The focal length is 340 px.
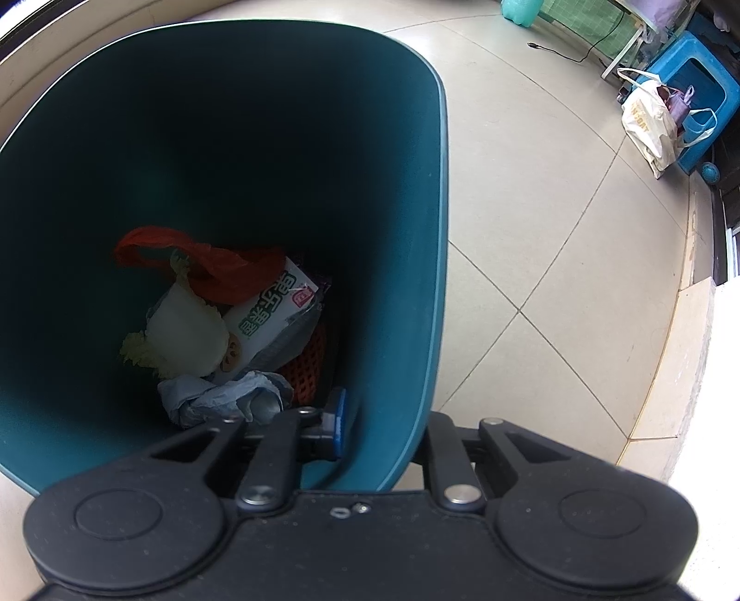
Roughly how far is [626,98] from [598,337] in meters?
0.923

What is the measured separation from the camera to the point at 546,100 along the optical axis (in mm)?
632

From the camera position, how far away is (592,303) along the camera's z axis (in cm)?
47.9

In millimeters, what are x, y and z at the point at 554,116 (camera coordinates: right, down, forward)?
(412, -466, 614)

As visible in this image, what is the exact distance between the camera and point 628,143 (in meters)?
0.665

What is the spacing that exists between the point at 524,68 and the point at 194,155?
35.09 inches

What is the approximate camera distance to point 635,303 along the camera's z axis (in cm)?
50.1

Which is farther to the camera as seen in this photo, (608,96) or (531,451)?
(608,96)

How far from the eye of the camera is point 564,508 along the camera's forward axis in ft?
0.155

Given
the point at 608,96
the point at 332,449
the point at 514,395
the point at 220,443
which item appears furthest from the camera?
the point at 608,96

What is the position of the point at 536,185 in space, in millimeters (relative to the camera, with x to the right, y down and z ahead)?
(282, -235, 527)

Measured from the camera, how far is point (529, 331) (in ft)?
1.460

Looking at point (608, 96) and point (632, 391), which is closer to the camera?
point (632, 391)

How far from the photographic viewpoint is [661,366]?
464 millimetres

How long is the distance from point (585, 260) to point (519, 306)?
0.599 ft

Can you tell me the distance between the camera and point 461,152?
0.517 meters

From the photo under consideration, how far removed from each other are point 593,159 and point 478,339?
0.547m

